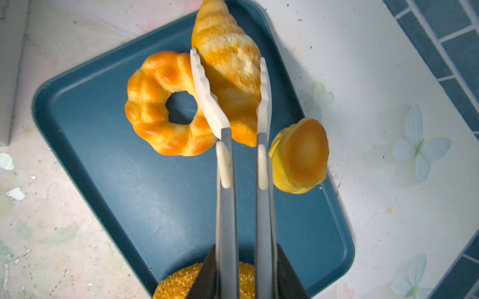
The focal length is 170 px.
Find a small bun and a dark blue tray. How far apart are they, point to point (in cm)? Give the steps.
Small bun: at (300, 155), depth ≈ 16.6 cm
Dark blue tray: at (145, 207), depth ≈ 20.6 cm
Difference across the image ≈ 18.6 cm
Depth difference = 20.6 - 16.6 = 4.0 cm
Total distance = sqrt(difference across the image^2 + depth difference^2) = sqrt(18.6^2 + 4.0^2) = 19.0 cm
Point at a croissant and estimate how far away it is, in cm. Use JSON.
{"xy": [229, 61], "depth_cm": 13.9}
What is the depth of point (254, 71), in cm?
14.1
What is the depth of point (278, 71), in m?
0.216
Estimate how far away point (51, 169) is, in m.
0.191
